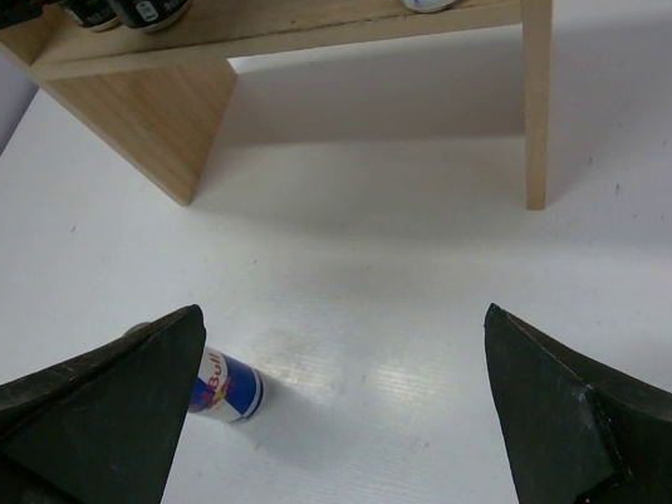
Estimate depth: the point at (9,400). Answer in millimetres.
Approx. 81mm.
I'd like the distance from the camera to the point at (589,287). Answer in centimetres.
Approx. 38.1cm.
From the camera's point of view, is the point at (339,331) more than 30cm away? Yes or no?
Yes.
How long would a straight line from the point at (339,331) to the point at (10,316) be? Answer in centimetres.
Approx. 42.4cm.
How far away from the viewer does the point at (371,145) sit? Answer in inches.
Approx. 20.5in.
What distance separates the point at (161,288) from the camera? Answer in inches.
Approx. 21.1in.
